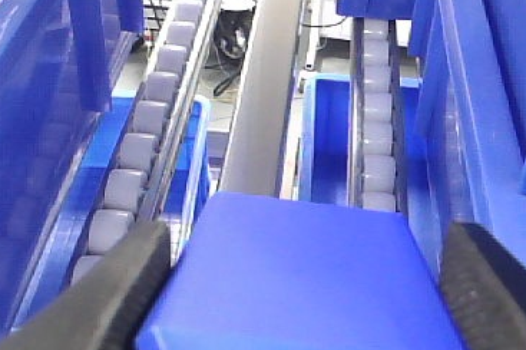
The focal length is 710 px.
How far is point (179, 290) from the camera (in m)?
0.100
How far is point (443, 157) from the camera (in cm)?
43.4
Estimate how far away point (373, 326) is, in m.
0.089
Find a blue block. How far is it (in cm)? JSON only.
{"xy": [300, 342], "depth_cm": 8.3}
